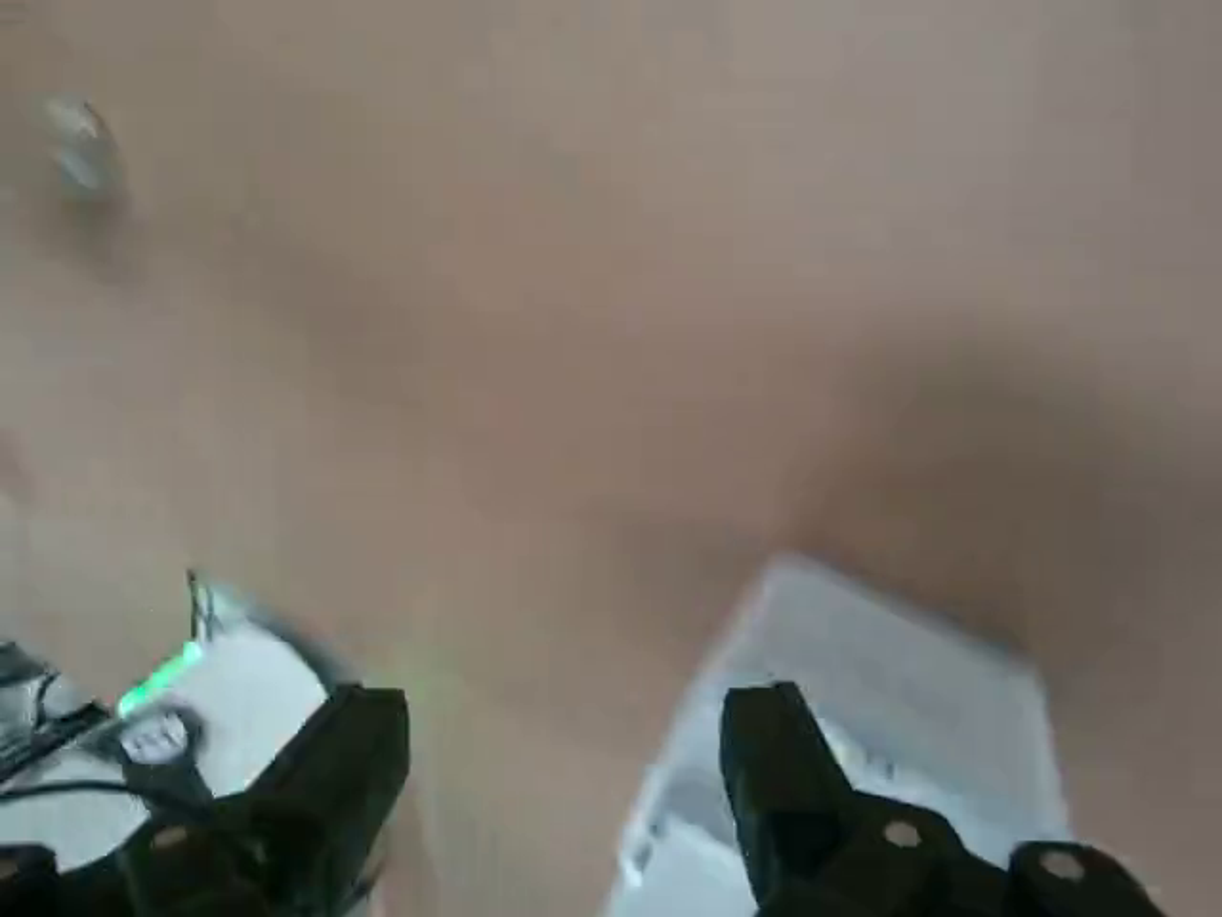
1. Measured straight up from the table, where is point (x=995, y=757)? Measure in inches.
~2.9 inches
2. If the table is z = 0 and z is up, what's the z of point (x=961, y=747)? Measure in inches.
~3.1 inches
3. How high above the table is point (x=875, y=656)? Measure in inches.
~1.9 inches
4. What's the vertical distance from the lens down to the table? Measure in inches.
~14.1 inches
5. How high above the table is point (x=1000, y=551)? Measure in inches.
~0.0 inches
